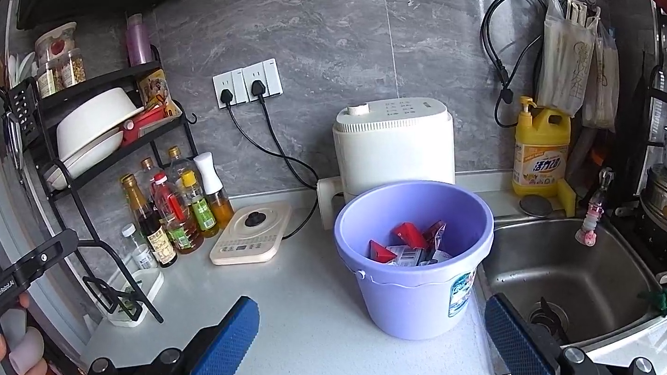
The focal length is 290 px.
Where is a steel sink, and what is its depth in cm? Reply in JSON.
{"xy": [572, 268], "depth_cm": 57.3}
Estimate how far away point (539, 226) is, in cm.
55.8
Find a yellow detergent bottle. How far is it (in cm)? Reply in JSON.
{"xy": [541, 150], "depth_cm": 55.2}
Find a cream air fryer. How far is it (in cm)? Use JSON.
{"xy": [394, 146], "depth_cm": 41.4}
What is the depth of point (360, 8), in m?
0.490
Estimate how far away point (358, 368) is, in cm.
34.8
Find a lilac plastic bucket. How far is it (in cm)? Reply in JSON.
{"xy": [413, 291], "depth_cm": 29.4}
